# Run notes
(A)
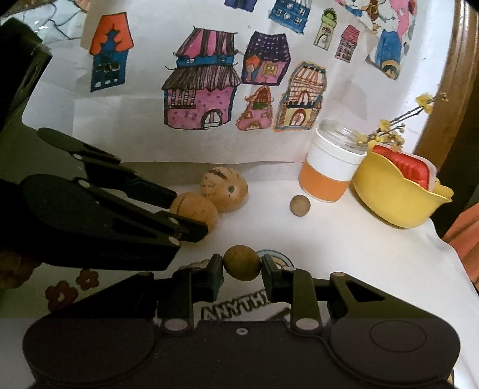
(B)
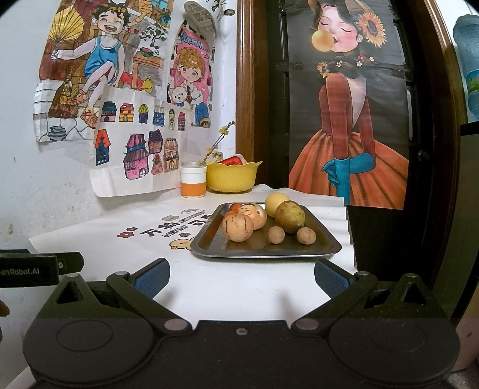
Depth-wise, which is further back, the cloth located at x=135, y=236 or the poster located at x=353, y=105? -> the poster
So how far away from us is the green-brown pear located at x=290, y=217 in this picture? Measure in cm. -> approximately 36.3 cm
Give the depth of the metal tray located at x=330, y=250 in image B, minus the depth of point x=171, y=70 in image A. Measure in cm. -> 9.0 cm
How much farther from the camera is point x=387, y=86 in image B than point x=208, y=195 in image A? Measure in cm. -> 56.2 cm
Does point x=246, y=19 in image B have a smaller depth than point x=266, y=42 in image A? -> no
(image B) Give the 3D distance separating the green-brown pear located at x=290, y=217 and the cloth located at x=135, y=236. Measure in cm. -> approximately 26.3 cm
